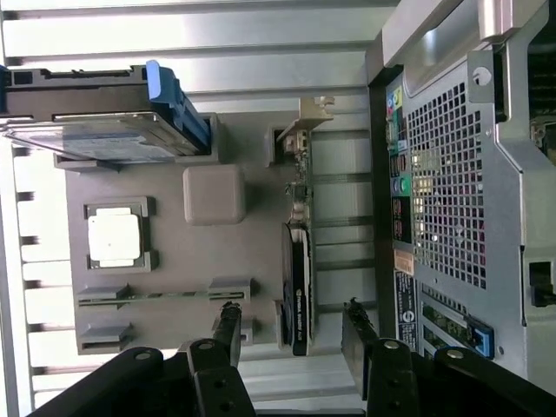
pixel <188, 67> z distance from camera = 306mm.
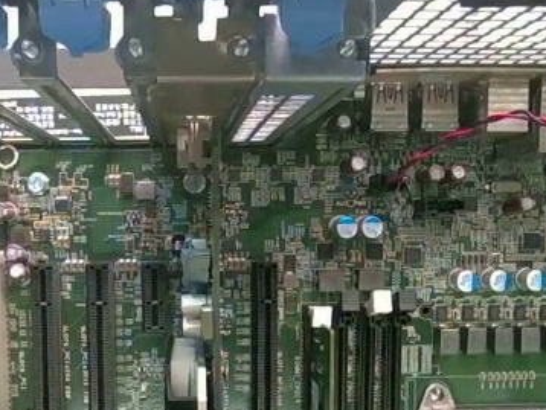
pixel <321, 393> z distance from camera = 229mm.
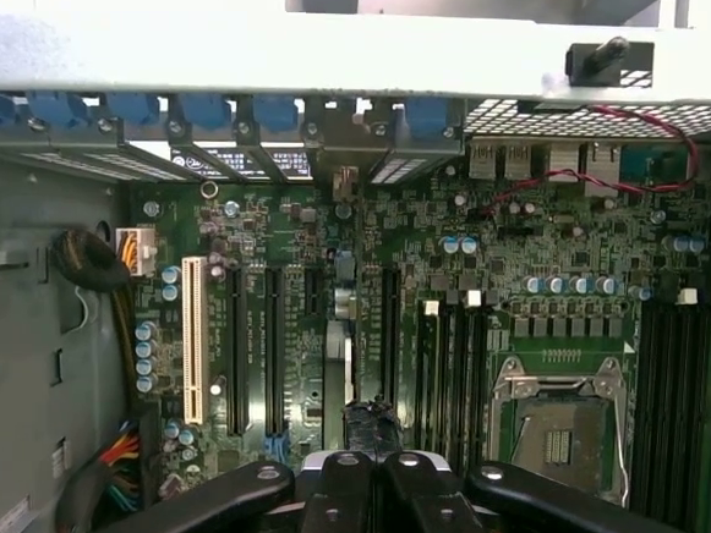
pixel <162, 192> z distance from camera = 248mm.
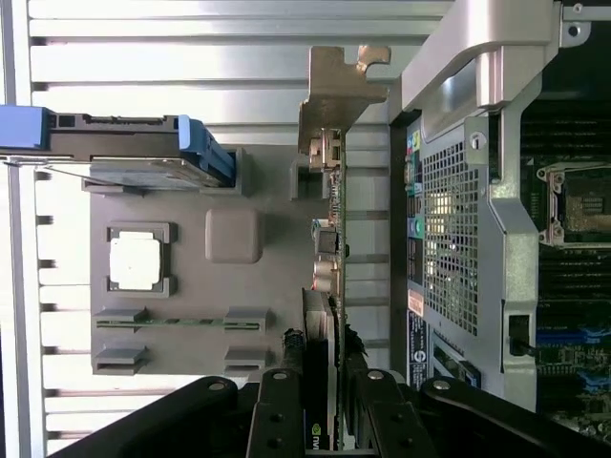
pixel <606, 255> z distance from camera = 330mm.
